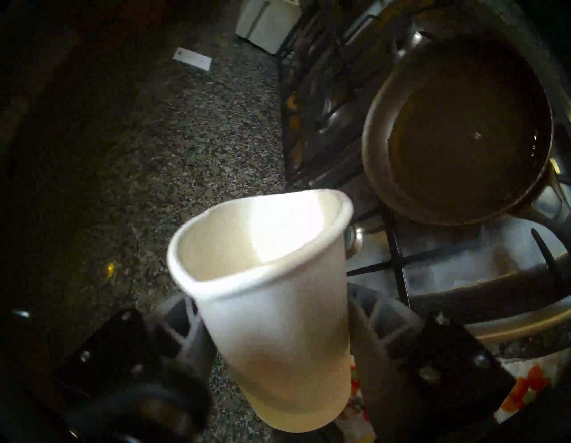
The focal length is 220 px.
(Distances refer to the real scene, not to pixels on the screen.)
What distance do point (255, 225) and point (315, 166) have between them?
345 millimetres

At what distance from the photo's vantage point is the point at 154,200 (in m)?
0.411

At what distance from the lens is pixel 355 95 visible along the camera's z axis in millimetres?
362

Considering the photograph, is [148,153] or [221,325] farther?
[148,153]

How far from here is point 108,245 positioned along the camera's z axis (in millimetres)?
343

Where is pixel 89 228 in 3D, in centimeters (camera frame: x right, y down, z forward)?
(-34.6, 1.2, 33.3)

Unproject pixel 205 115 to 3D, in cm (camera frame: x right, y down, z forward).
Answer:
(-21.0, -28.5, 54.7)

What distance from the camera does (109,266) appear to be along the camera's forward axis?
334 mm

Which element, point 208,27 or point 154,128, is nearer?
point 154,128

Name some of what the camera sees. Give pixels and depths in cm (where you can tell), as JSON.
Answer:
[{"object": "pot", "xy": [380, 130], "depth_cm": 26.8}, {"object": "water cup", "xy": [272, 309]}]

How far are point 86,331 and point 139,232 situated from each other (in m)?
0.192

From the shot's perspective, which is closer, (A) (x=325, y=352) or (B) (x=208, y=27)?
(A) (x=325, y=352)

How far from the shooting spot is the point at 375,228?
297 millimetres

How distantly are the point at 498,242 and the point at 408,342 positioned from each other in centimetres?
19.9

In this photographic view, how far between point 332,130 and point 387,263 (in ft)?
0.879

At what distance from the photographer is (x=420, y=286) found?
234 mm

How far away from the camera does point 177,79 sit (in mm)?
536

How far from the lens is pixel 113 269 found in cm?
33.6
